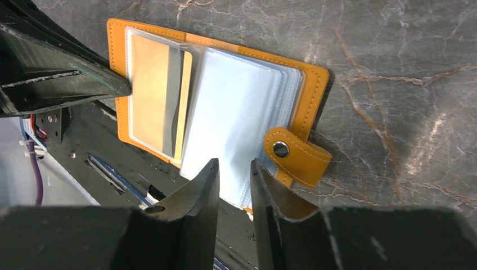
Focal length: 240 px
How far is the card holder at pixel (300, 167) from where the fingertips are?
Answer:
4.1 cm.
